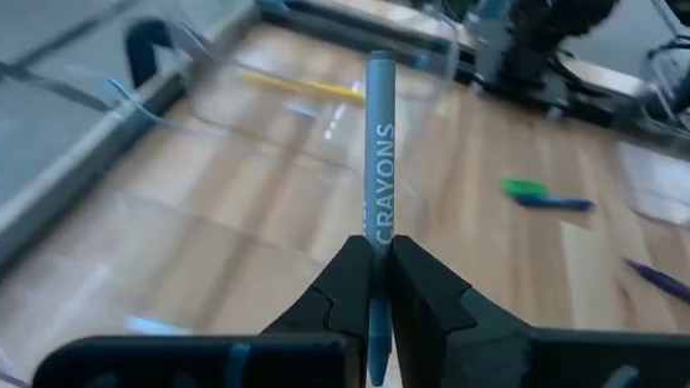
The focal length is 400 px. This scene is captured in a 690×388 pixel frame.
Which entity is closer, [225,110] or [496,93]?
[225,110]

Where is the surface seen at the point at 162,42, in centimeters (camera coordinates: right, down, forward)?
(-20.1, -16.6, 43.7)

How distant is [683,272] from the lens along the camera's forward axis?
0.382m

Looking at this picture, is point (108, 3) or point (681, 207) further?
point (108, 3)

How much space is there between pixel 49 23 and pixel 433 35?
7.446ft

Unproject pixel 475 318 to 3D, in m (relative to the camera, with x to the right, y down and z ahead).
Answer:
(0.021, 0.020, 0.064)

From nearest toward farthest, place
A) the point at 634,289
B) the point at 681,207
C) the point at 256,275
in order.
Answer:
the point at 256,275 < the point at 634,289 < the point at 681,207

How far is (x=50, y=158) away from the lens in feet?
1.100

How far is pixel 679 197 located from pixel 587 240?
17.0 cm

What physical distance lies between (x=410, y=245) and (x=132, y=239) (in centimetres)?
27.4

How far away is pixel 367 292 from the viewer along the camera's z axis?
0.074 metres

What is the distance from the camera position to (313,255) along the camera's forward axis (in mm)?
325

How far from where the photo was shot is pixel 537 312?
326 mm

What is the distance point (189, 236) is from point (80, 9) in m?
2.467

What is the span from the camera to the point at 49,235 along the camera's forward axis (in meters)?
0.294

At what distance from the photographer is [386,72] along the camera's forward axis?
96mm

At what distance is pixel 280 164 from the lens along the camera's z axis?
0.383 meters

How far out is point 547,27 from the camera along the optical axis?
0.477 metres

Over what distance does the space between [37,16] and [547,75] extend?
250.0 centimetres

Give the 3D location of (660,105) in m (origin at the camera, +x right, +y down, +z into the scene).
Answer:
(0.426, -0.120, 0.536)

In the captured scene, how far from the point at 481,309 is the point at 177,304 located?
0.260 m

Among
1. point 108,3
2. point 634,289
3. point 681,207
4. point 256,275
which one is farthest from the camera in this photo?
point 108,3

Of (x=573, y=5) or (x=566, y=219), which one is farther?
(x=573, y=5)
